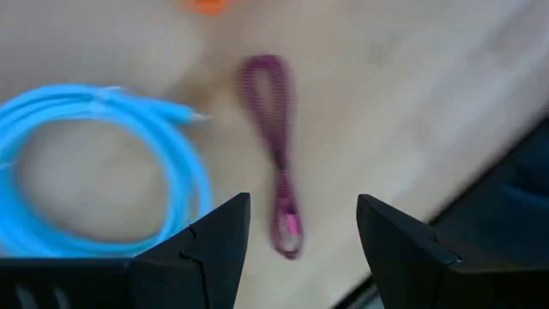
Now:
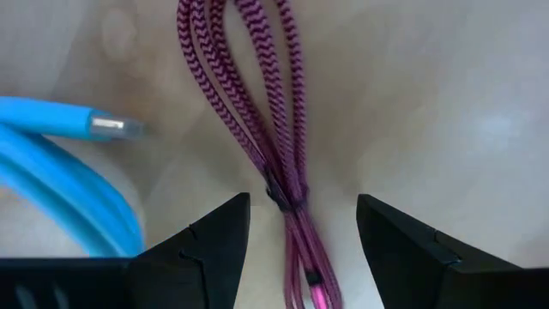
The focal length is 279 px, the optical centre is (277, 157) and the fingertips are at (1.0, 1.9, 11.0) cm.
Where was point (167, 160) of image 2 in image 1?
[219, 138]
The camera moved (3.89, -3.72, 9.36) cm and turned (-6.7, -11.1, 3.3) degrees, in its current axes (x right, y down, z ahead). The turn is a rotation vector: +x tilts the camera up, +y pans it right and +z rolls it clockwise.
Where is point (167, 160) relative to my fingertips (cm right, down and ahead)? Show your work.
Same point in image 1: (219, 138)
Lens distortion: small
With the camera's turn undone = (219, 138) rotated by (6.7, 11.1, -3.3) degrees = (272, 107)
Shift in x = 272 − 167 = 105 px
Pixels from centre = 272 − 277 = -5 px
Depth = (focal length × move right − pixels from centre × move ahead) / shift = (279 × 3.89 − (-5) × 9.36) / 105 = (1085.31 − (-46.8)) / 105 = 1132.11 / 105 = 10.8 cm
Right of the camera = (x − centre x) × depth / focal length = (167 − 277) × 10.8 / 279 = -4.3 cm
Down from the camera = (y − centre y) × depth / focal length = (160 − 157) × 10.8 / 279 = 0.1 cm
Offset = (right, down, depth) − fingertips = (-4.3, 0.1, 10.8) − (1.0, 1.9, 11.0) = (-5.3, -1.8, -0.2) cm
Between the fingers? no
